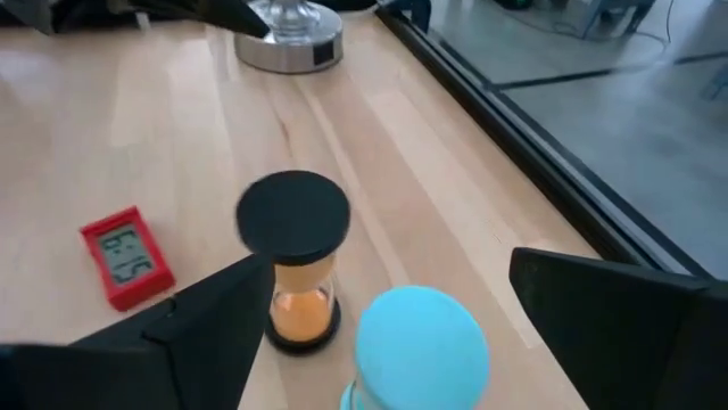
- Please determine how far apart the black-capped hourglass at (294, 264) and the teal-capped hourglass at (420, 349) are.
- approximately 2.2 inches
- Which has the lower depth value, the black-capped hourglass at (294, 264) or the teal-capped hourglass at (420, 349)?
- the teal-capped hourglass
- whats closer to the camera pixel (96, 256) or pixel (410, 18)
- pixel (96, 256)
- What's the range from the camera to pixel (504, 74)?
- approximately 89.4 inches
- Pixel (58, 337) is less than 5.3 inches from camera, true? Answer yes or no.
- no
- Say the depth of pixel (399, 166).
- approximately 12.7 inches
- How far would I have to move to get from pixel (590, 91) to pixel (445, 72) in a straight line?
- approximately 90.2 inches
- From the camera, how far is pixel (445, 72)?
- approximately 16.5 inches
